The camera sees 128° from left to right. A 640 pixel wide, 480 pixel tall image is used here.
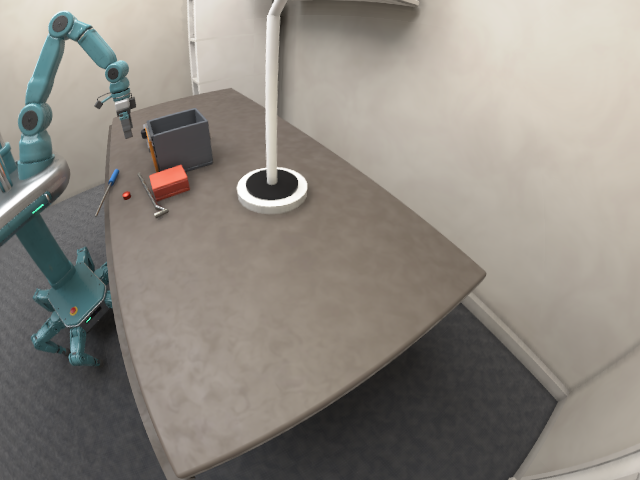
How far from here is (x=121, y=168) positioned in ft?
2.86

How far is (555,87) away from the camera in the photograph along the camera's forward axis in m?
0.70

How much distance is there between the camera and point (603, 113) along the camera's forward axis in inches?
22.87

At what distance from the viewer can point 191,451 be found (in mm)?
327

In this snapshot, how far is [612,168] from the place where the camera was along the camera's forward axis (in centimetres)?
62.4

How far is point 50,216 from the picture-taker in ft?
5.53

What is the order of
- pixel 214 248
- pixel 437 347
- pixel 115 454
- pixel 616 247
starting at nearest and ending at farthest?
pixel 214 248, pixel 616 247, pixel 115 454, pixel 437 347

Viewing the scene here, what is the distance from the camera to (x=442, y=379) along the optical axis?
1.15 m

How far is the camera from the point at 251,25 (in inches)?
66.21

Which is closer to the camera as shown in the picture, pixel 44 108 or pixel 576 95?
pixel 44 108

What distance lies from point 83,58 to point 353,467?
2976 mm

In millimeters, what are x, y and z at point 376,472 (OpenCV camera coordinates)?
(220, 907, 844)

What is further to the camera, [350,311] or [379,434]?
[379,434]

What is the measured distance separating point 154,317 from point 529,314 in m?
1.54

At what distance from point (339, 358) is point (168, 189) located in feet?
2.13

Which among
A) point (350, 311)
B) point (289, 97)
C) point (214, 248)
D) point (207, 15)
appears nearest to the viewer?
point (350, 311)

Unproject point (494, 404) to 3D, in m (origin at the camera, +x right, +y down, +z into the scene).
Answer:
(0.837, 0.789, 1.036)

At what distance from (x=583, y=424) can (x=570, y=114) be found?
1230mm

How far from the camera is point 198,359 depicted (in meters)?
0.44

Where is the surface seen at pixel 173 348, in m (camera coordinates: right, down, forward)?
(-0.268, 0.198, 0.451)

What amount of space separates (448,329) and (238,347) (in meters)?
1.23

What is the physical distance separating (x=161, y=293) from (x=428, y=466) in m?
1.17

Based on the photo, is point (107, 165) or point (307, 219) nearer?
point (307, 219)
